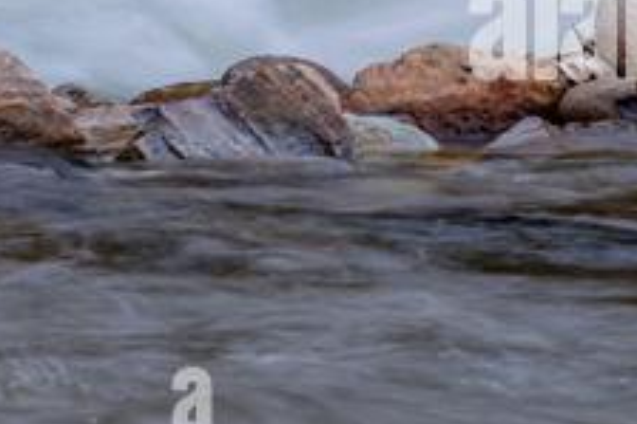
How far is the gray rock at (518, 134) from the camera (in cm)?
1082.0
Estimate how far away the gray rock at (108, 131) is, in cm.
965.6
